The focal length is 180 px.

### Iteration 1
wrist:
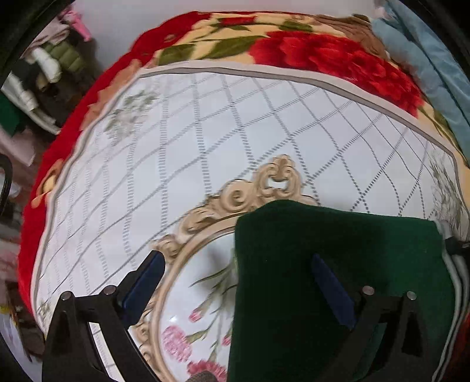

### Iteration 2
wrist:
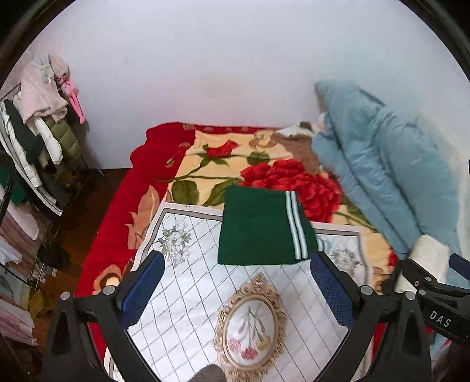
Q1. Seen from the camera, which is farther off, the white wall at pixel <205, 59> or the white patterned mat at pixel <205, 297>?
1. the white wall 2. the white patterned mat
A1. 1

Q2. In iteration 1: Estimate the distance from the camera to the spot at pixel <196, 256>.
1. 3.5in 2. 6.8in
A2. 2

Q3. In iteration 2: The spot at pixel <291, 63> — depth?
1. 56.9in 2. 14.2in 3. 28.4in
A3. 3

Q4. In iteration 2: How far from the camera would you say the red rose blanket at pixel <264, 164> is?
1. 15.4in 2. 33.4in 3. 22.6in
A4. 2

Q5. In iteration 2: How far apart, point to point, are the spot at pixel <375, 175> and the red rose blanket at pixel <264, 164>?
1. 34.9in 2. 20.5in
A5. 2

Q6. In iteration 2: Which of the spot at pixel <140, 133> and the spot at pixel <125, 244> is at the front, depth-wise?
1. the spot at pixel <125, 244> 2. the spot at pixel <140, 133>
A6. 1

